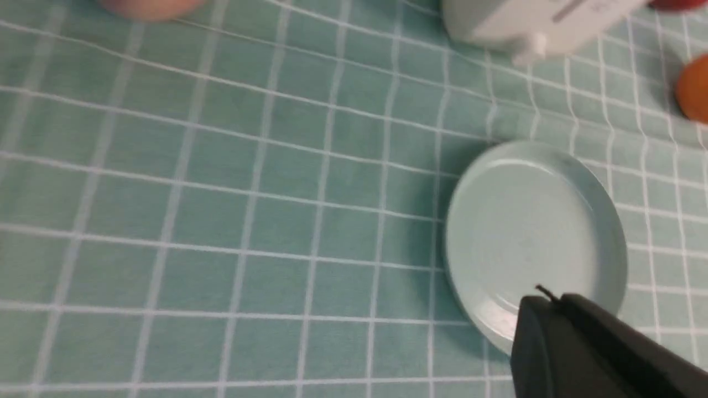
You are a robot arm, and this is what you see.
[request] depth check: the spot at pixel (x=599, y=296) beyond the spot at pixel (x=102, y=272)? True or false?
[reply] true
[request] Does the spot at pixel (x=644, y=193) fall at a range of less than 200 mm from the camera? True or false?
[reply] false
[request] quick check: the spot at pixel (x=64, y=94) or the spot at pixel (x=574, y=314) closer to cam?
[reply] the spot at pixel (x=574, y=314)
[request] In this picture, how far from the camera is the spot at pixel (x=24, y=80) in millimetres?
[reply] approx. 291 mm
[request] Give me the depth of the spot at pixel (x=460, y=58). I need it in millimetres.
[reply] approx. 431 mm
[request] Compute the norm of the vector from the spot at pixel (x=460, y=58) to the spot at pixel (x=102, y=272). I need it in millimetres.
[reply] approx. 321 mm
